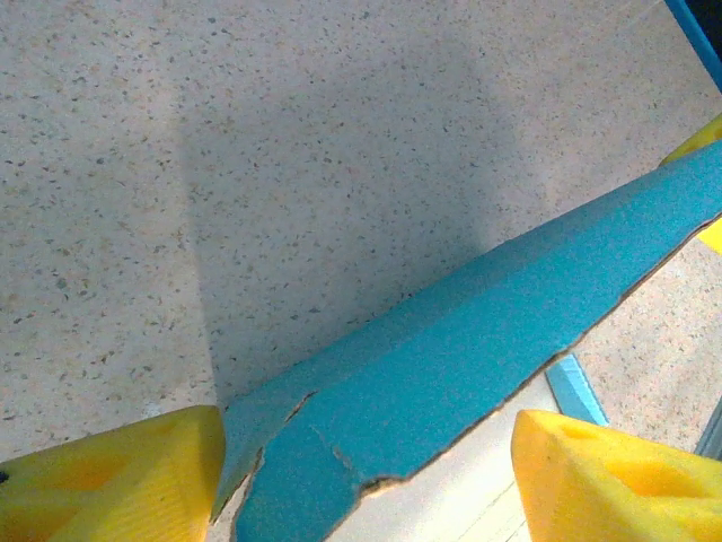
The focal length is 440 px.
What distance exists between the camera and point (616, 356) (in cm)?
33.5

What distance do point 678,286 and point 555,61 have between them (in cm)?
22.8

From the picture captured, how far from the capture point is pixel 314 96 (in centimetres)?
27.5

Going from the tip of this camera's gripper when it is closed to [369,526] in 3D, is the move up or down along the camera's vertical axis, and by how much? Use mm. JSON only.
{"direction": "down", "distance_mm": 102}

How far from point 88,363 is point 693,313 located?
1.514 feet

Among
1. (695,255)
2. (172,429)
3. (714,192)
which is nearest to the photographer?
(172,429)

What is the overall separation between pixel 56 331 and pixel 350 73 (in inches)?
8.85

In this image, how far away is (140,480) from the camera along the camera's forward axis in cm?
6.3

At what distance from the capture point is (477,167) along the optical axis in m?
0.32

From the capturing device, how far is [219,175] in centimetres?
23.9

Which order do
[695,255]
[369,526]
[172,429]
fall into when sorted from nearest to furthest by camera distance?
[172,429], [369,526], [695,255]

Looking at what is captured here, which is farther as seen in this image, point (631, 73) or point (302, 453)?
point (631, 73)

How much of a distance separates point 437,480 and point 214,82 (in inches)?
10.31

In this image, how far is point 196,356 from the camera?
0.21 meters

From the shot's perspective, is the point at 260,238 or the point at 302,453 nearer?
the point at 302,453

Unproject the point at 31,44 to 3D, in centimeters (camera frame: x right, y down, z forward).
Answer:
(-16.2, -11.1, 21.4)

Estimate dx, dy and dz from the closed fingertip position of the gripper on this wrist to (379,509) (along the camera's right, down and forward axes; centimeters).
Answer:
(0.9, 9.5, 14.3)

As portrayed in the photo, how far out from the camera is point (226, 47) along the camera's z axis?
25.7cm

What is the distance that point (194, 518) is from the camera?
81 mm

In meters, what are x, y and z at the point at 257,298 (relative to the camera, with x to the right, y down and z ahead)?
(-0.055, 0.015, 0.233)

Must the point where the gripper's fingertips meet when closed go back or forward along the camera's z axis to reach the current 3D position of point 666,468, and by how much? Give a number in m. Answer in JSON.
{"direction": "back", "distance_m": 0.026}

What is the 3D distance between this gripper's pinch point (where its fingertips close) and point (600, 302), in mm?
64

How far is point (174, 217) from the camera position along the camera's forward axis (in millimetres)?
225

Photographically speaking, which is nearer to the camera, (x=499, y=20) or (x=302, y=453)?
(x=302, y=453)

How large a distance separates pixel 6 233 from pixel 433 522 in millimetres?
260

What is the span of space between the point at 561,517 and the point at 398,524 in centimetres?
19.4

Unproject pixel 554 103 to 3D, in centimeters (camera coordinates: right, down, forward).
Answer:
(16.5, -14.3, 37.2)
